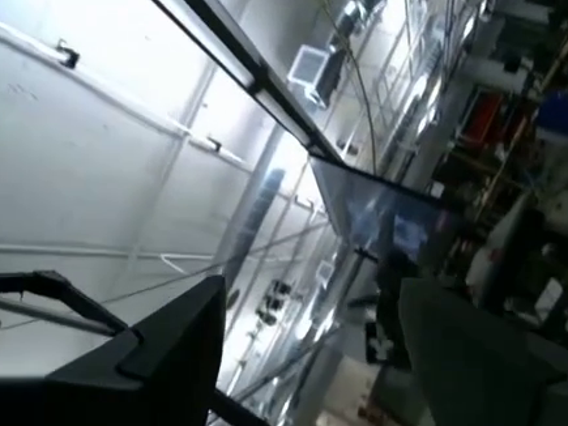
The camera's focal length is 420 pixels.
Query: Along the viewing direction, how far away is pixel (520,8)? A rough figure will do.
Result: In camera coordinates, pixel (520,8) has a depth of 506 cm.
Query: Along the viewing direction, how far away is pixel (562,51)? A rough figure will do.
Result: In camera coordinates, pixel (562,51) has a depth of 475 cm.
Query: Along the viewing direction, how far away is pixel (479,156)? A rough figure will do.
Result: In camera coordinates, pixel (479,156) has a depth of 498 cm.
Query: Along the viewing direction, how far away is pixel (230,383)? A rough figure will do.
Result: In camera coordinates, pixel (230,383) has a depth of 482 cm.
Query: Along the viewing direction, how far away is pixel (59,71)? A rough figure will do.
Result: In camera coordinates, pixel (59,71) has a depth of 236 cm.
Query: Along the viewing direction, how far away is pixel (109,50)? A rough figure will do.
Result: In camera coordinates, pixel (109,50) has a depth of 256 cm.
